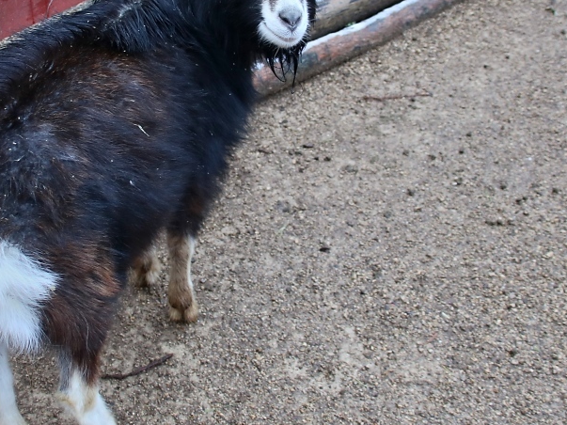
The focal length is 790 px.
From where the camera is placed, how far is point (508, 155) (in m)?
4.46

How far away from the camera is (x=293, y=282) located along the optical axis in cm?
383

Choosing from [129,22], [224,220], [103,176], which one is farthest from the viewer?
[224,220]

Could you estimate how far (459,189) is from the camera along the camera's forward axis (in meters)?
4.28

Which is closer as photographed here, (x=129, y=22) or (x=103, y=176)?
(x=103, y=176)

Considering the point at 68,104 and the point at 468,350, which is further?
the point at 468,350

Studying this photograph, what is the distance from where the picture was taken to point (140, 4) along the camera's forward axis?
11.1 feet

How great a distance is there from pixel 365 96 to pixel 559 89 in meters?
1.11

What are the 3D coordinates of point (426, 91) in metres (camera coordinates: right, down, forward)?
(0.85, -0.73, 4.87)

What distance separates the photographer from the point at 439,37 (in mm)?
5269

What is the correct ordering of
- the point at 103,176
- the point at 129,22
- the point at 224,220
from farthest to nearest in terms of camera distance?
the point at 224,220 → the point at 129,22 → the point at 103,176

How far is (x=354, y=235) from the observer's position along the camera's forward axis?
4039 millimetres

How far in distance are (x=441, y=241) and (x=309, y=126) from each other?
108cm

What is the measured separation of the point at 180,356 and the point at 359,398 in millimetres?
784

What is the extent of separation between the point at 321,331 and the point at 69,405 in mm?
1210

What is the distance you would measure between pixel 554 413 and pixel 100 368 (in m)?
1.76

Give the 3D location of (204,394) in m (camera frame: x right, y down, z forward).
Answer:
(-0.33, 0.76, 3.36)

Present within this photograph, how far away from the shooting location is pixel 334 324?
364 centimetres

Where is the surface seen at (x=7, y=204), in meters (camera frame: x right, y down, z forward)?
(-0.91, -0.02, 2.52)

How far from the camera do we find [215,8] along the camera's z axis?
3.54 m

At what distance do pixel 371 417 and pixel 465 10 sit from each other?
3197mm

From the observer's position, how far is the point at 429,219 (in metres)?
4.12
